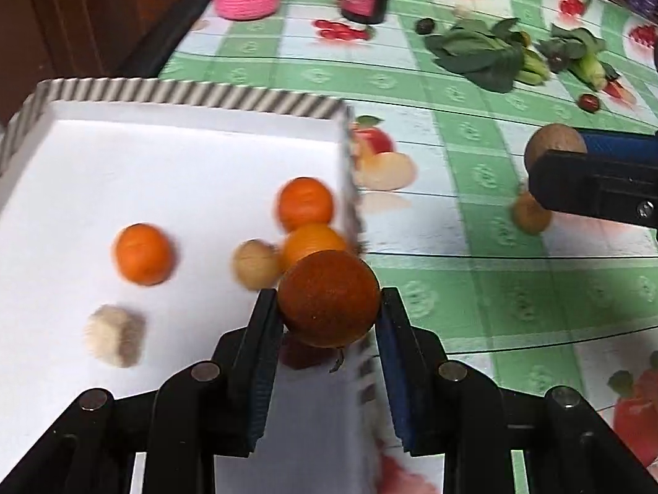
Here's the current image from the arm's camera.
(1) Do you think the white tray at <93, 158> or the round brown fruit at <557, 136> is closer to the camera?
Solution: The round brown fruit is nearer the lens.
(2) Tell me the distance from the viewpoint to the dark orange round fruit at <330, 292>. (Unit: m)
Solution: About 0.104 metres from the camera.
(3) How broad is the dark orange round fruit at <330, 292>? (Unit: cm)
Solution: 3.0 centimetres or so.
